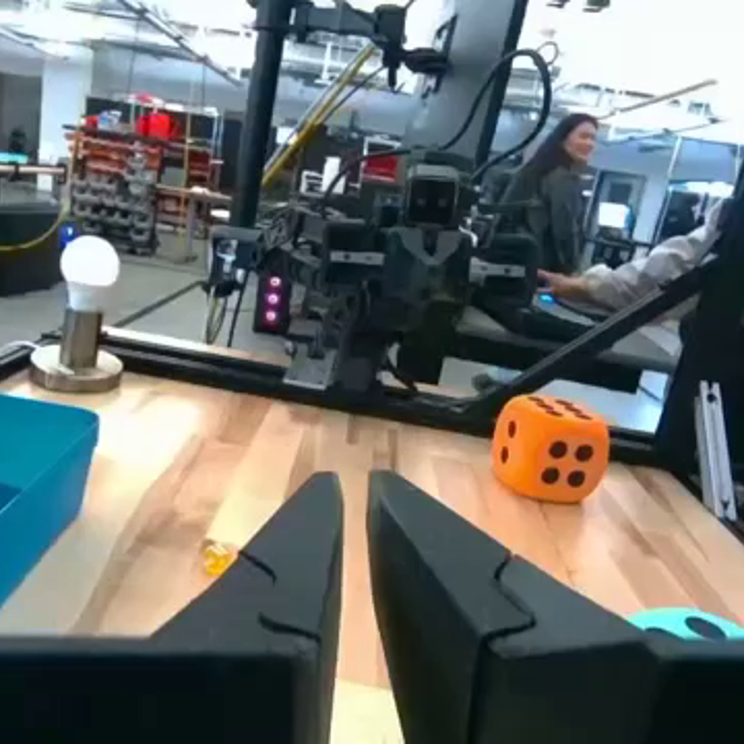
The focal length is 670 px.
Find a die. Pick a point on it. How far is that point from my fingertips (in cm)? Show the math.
Where the fingertips would meet: at (357, 494), depth ≈ 11.0 cm
Die: at (552, 437), depth ≈ 59.5 cm
Forward = object depth − fingertip depth = 59.5 − 11.0 = 48.5 cm
Right of the fingertips ≈ 21.9 cm
Down from the fingertips ≈ 3.4 cm
Straight-line distance = √(forward² + right² + down²) = √(48.5² + 21.9² + 3.4²) = 53.3 cm
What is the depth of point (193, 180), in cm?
483.4
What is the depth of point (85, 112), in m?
4.709
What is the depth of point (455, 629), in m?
0.065
